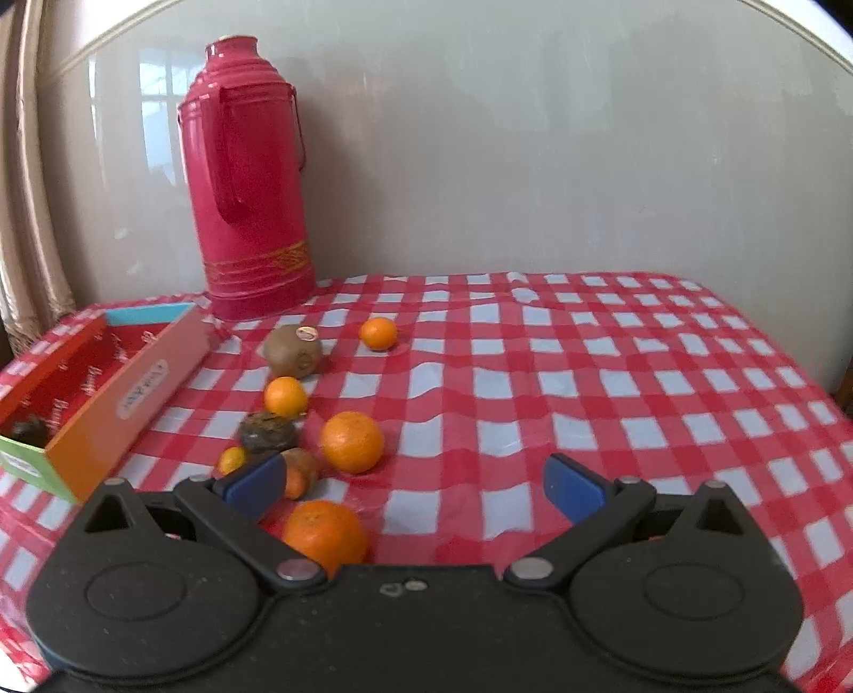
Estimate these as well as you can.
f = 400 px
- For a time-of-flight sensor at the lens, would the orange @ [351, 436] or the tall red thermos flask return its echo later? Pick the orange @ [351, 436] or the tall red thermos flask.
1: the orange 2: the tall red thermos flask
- 2
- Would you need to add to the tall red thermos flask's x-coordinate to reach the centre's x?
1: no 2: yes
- 2
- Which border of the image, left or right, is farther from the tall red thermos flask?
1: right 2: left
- 1
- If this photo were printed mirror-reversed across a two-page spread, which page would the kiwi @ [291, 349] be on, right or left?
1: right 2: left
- 1
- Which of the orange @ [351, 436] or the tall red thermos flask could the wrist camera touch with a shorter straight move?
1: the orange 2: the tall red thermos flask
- 1
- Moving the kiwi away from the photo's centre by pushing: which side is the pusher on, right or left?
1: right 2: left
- 1
